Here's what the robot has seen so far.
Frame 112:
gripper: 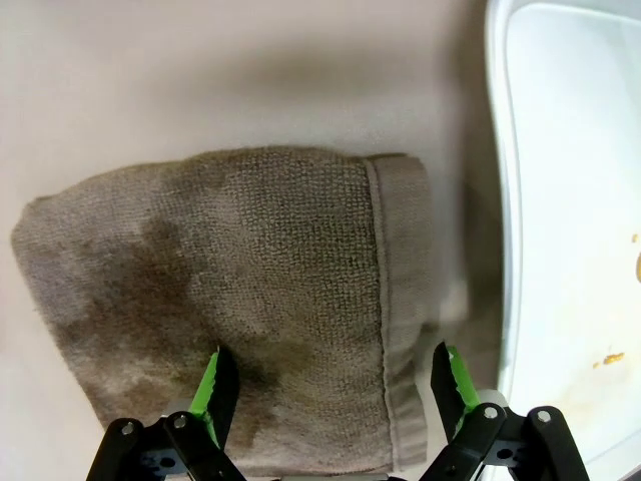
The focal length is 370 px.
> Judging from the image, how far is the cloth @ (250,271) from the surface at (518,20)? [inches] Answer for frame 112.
approx 5.3 inches
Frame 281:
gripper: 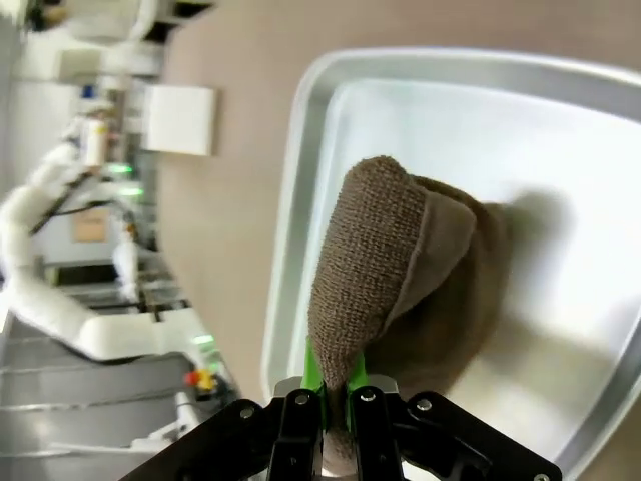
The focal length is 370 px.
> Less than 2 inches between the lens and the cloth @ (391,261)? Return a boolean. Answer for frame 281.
false
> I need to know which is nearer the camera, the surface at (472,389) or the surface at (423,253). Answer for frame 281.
Looks like the surface at (423,253).
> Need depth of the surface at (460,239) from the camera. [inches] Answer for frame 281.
Close to 4.5 inches.
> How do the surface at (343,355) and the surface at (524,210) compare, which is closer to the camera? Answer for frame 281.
The surface at (343,355) is in front.
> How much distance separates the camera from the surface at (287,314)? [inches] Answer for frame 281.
Looks like 14.3 inches.
